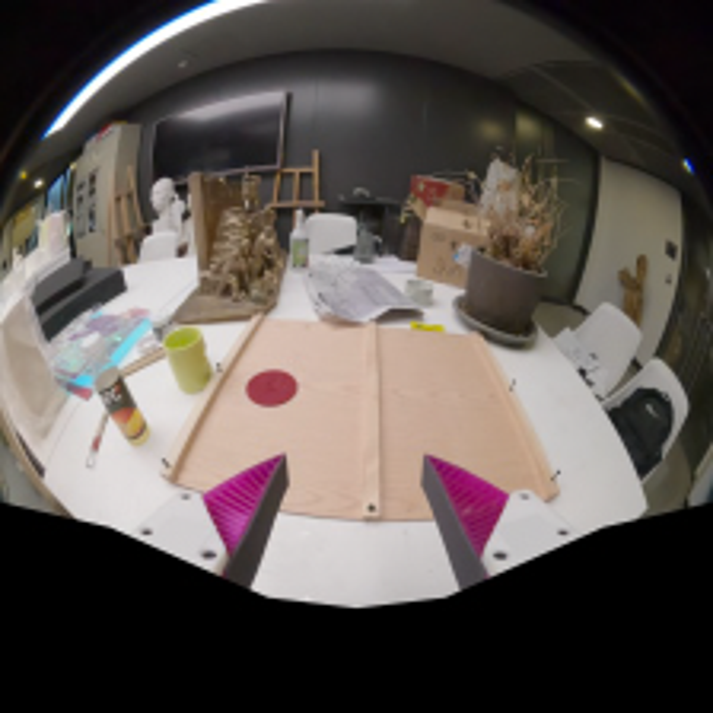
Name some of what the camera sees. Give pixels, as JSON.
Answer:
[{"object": "bright ceiling strip", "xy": [132, 52]}]

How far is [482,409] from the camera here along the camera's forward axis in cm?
45.7

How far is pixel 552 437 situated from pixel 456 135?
2.745 m

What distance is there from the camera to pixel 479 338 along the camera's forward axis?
633 mm

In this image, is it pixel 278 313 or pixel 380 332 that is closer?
pixel 380 332

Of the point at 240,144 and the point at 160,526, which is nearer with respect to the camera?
the point at 160,526

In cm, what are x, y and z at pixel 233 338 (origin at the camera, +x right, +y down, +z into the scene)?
(-28.0, -3.6, 58.4)

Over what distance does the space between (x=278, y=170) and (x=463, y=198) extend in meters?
1.604

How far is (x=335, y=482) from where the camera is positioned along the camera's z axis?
33.1 cm

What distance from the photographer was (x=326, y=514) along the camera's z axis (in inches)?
11.49

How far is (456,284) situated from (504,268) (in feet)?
1.333

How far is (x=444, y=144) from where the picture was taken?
1945mm

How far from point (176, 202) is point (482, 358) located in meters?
2.818

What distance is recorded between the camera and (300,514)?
0.289 m

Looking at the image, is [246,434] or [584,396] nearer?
[246,434]

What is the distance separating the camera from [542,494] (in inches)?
11.90

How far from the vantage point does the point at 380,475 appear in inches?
13.50

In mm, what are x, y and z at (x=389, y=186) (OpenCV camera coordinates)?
(291, -1550, 2208)
